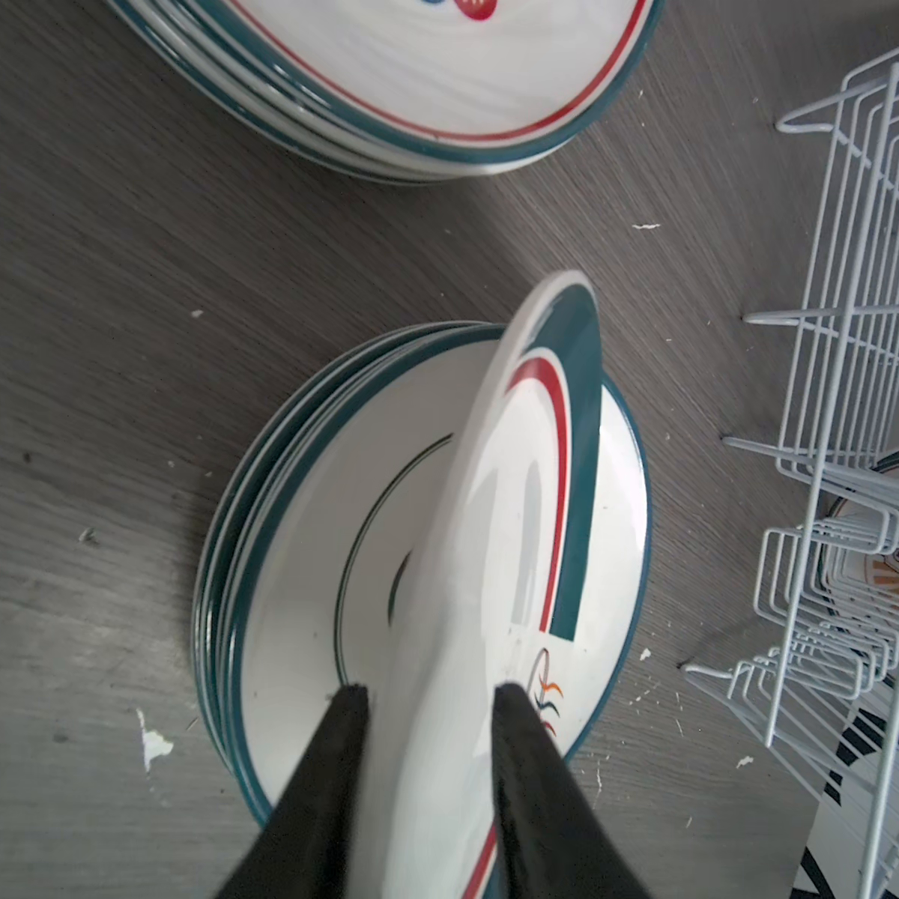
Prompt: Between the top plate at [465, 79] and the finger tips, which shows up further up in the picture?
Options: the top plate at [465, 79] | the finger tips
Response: the top plate at [465, 79]

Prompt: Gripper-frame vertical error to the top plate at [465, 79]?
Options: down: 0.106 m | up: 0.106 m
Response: up: 0.106 m

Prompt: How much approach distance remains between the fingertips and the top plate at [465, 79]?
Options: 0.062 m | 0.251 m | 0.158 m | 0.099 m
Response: 0.099 m

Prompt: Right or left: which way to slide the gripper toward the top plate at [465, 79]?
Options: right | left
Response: right

